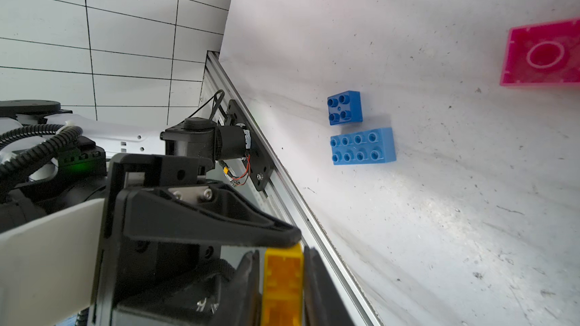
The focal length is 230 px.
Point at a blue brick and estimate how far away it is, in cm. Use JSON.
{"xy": [361, 147], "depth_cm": 23.1}
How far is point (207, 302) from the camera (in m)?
0.132
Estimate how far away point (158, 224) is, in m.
0.101
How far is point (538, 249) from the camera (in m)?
0.148
